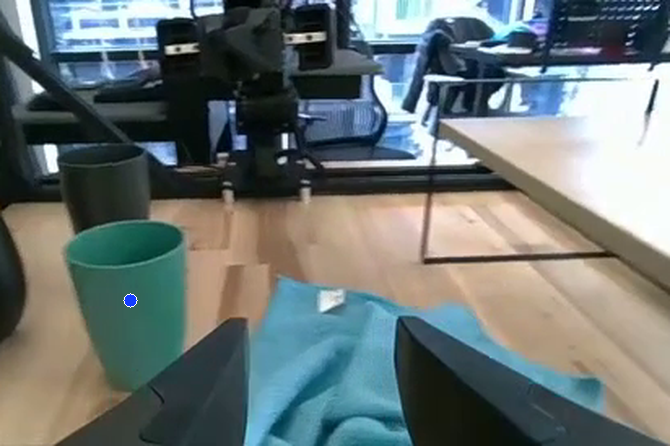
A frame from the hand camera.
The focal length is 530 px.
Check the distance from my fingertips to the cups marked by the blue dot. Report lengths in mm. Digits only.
241
